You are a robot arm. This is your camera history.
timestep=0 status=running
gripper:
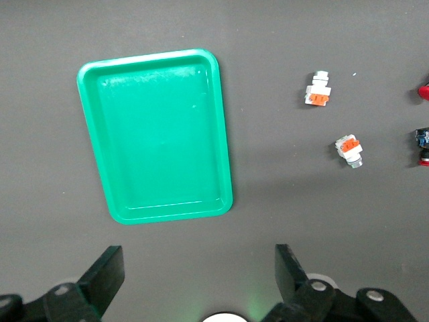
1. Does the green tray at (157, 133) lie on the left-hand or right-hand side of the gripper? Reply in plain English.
Left, judging by the image.
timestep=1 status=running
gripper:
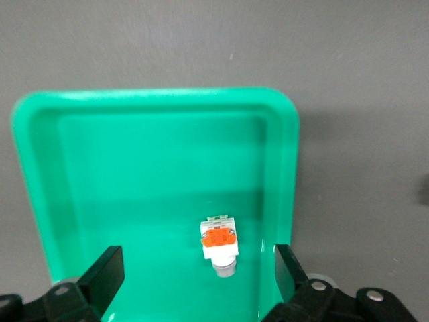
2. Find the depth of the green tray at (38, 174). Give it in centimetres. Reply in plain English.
25.2 cm or so.
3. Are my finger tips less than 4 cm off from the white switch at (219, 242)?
No
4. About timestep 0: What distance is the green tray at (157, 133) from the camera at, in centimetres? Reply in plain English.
The camera is 53.1 cm from the green tray at (157, 133).
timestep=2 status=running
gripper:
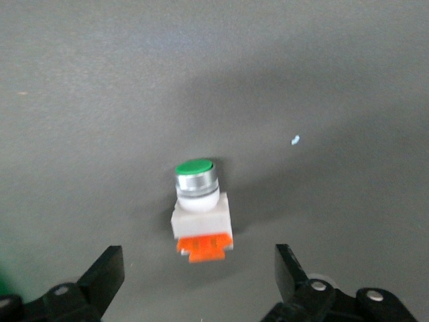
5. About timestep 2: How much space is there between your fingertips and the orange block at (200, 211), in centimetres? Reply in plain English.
It measures 3.2 cm.
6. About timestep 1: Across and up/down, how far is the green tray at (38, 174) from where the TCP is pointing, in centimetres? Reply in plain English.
About 16.4 cm left and 4.4 cm up.
